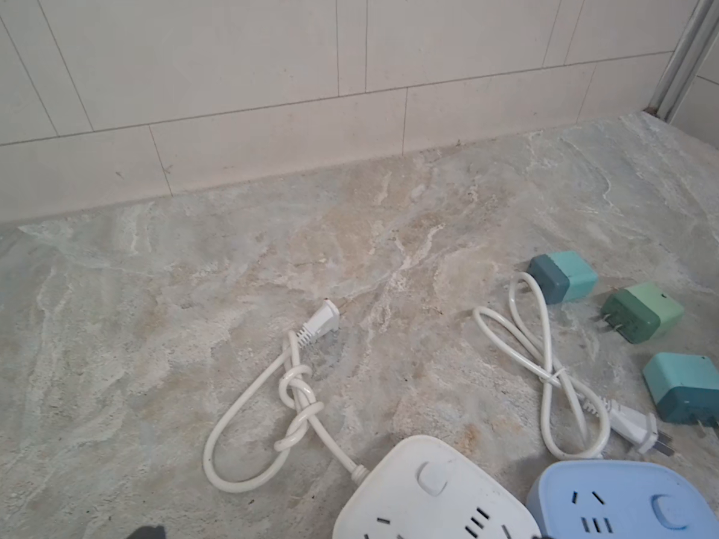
What's the camera's distance to the white power strip @ <432, 529>?
A: 366 millimeters
B: 223 millimeters
C: 602 millimeters
D: 136 millimeters
B: 223 millimeters
How wide should I open the fingers to get around the blue cube socket @ <565, 275>?
A: 18 millimeters
B: 49 millimeters
C: 11 millimeters
D: 29 millimeters
B: 49 millimeters
Estimate the distance that separates the teal plug @ <689, 390> and the blue cube socket @ <565, 275>.
A: 86 millimeters
B: 123 millimeters
B: 123 millimeters
Determine whether the teal plug @ <689, 390> or the blue cube socket @ <565, 275> is closer to the camera.
A: the blue cube socket
B: the teal plug
B: the teal plug
